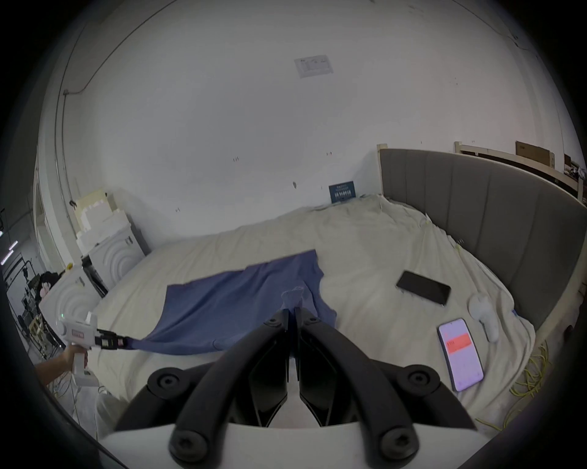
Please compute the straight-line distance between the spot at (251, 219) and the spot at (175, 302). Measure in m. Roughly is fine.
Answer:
Estimated: 0.81 m.
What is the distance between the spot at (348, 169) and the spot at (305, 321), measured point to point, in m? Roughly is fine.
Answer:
Around 1.17 m, point to point.
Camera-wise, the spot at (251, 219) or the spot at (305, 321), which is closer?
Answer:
The spot at (305, 321), by the look of it.
